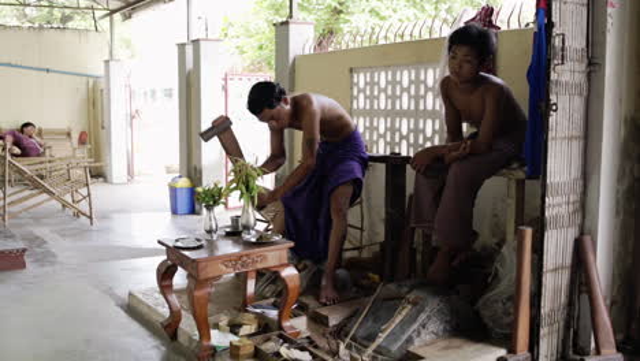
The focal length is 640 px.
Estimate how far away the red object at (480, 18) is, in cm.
432.4
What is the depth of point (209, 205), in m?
3.969
